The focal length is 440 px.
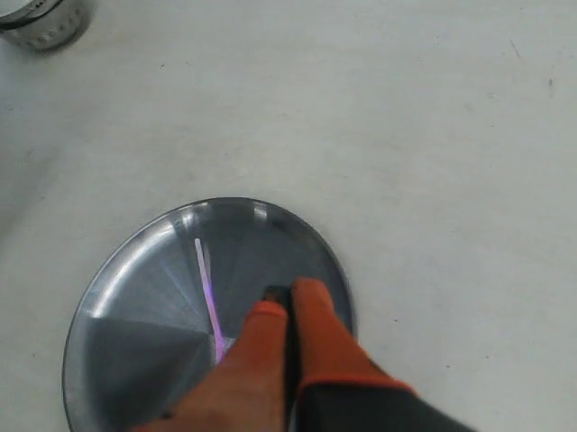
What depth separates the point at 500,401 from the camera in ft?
1.082

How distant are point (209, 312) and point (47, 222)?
0.235 metres

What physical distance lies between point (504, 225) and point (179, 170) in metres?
0.334

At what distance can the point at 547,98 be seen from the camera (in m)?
0.444

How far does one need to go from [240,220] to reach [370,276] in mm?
137

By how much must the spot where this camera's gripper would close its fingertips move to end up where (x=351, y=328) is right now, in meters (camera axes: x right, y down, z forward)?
(0.052, 0.075, 0.250)

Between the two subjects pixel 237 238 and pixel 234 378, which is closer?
pixel 234 378

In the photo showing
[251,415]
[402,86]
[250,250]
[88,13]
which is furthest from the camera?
[88,13]

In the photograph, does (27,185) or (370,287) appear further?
(27,185)

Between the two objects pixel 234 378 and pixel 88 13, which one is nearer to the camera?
pixel 234 378

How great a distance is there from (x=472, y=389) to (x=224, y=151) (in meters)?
0.331

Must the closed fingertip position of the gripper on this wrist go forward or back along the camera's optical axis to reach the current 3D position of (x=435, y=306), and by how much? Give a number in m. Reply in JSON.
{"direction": "forward", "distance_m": 0.252}

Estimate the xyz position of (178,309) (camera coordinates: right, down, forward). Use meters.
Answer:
(-0.102, 0.105, 0.417)

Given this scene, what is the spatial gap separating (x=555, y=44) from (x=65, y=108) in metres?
0.595

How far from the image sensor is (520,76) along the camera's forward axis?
1.519 feet

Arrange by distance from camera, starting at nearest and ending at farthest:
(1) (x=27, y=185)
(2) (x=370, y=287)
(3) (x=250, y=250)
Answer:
(2) (x=370, y=287), (3) (x=250, y=250), (1) (x=27, y=185)

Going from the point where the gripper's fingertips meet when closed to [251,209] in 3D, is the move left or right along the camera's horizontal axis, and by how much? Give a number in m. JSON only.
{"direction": "left", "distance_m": 0.037}

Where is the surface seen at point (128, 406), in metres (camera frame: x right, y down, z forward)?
(-0.135, 0.179, 0.383)

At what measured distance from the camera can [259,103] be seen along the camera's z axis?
526 millimetres

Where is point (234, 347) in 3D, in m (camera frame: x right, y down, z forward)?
(-0.010, 0.028, 0.083)

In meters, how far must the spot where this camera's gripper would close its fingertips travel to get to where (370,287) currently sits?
0.284

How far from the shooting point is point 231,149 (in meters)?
0.501

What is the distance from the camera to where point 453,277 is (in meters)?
0.380

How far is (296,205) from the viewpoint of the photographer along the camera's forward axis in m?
0.447

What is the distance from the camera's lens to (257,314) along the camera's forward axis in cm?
9.7

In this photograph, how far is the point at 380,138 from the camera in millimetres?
465

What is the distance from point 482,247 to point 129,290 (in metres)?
0.331
